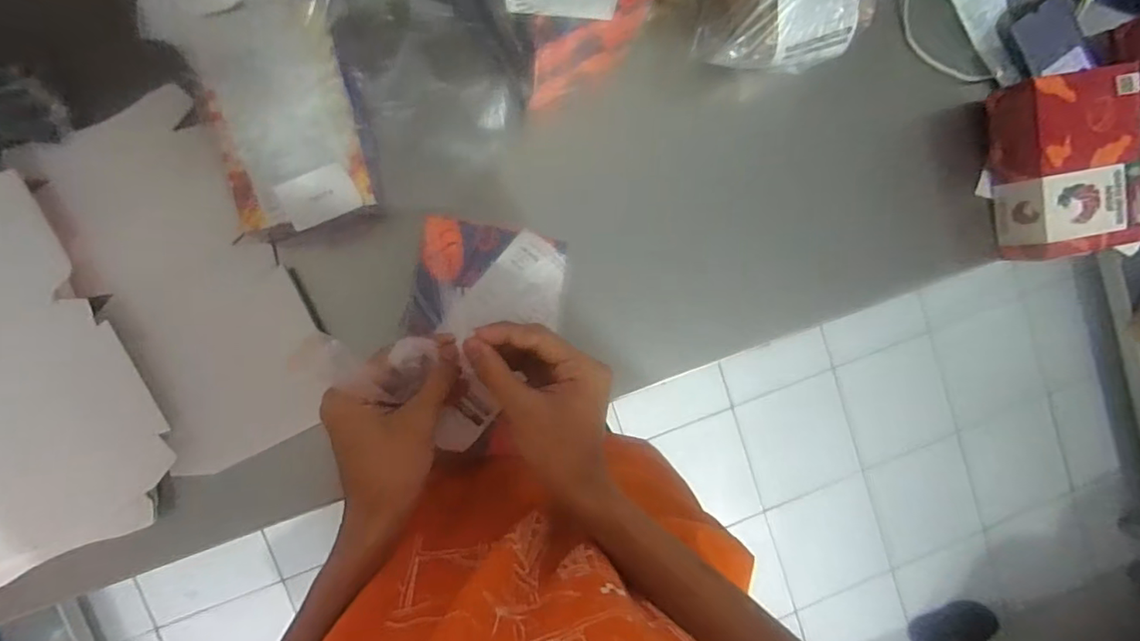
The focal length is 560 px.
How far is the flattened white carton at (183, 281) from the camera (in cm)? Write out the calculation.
Edge pixels: (99, 122), (274, 446)
Actual span: about 33.8 cm
Apparent span = sqrt((274 - 99)^2 + (446 - 122)^2) = 368 px
Depth = focal length * actual span / apparent span = 560 * 33.8 / 368 = 51.4 cm
